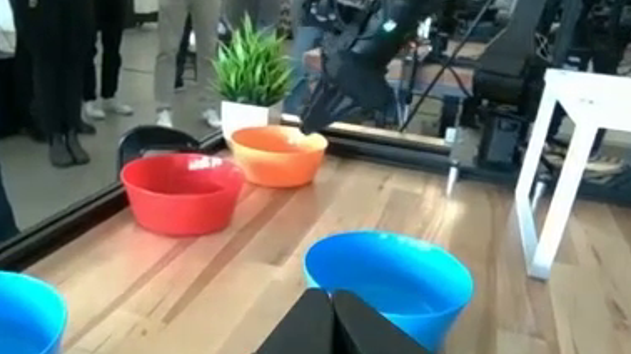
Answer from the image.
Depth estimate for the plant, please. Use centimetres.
Roughly 71.6 centimeters
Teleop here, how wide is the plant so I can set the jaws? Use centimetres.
Roughly 10.3 centimeters
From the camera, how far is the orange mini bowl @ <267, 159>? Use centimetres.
Roughly 63.0 centimeters
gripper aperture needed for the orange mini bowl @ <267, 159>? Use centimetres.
Roughly 10.6 centimeters
